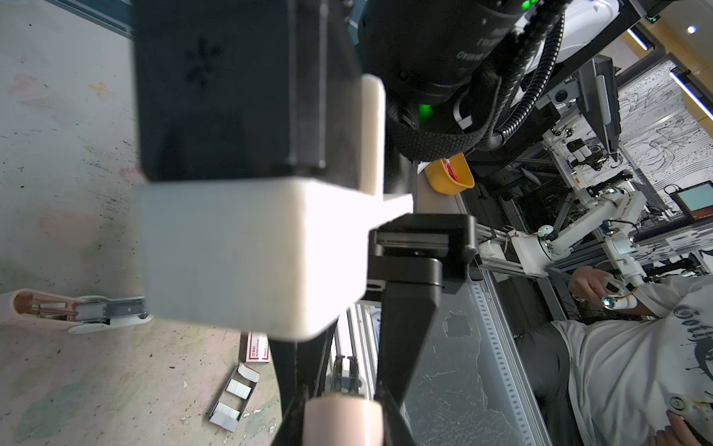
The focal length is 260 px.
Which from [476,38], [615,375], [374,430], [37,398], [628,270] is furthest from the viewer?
[628,270]

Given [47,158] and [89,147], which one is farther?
[89,147]

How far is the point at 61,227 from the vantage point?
0.25 m

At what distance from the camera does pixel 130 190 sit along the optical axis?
31.0 centimetres

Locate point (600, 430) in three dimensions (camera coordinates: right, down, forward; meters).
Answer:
(0.739, 0.585, 0.790)

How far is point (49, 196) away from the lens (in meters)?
0.26

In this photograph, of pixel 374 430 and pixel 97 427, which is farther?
pixel 97 427

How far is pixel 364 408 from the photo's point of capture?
6.7 cm

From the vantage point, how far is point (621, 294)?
2.947 feet

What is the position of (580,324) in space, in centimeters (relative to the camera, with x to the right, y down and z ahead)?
(77.8, 33.4, 93.6)

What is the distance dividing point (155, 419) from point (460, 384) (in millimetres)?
513

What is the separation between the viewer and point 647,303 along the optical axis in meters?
0.88

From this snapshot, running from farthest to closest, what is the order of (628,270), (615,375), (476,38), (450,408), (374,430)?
1. (628,270)
2. (615,375)
3. (450,408)
4. (476,38)
5. (374,430)

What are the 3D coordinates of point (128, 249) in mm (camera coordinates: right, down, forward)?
(-258, 28, 278)

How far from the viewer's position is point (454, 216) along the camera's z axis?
10.4 centimetres

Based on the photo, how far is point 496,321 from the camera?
28.54 inches

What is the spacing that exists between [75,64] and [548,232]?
127.7cm

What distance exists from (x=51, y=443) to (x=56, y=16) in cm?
49.4

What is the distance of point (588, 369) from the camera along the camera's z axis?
838 millimetres

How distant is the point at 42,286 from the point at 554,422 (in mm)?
1233

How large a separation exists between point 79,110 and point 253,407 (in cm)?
40.3

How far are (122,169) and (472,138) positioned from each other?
0.40 meters
